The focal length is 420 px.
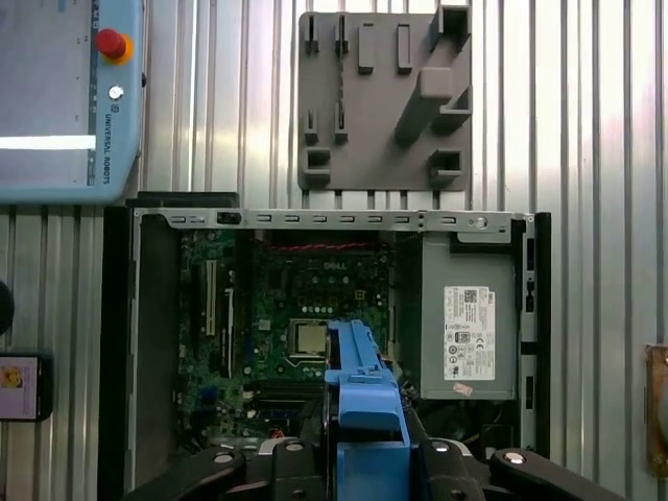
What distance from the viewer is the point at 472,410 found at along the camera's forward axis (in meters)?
0.488

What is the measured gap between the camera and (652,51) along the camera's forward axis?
512 mm

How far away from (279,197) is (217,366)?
0.690 ft

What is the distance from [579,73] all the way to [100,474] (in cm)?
65.9

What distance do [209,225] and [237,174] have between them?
186 millimetres

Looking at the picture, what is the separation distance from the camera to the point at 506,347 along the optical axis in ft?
1.120

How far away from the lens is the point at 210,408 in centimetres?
47.5

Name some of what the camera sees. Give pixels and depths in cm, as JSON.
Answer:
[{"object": "white sticker", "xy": [470, 314], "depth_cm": 34.3}, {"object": "disk", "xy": [360, 387], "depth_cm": 14.0}, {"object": "motherboard", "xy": [304, 314], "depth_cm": 47.9}]

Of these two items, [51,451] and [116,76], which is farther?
[51,451]

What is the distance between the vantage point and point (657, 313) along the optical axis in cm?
50.4

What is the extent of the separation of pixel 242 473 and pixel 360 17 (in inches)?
20.62

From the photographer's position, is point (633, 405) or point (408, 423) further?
point (633, 405)

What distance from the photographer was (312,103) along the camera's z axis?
49.4 cm

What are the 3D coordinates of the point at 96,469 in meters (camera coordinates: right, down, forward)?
(-0.284, 0.256, 0.492)

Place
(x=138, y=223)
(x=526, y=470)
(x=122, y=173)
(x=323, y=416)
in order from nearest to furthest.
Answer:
1. (x=526, y=470)
2. (x=323, y=416)
3. (x=138, y=223)
4. (x=122, y=173)

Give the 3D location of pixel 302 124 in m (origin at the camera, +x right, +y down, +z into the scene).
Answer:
(-0.036, -0.157, 0.493)

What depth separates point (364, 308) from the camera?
483 mm

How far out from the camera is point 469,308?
0.343m
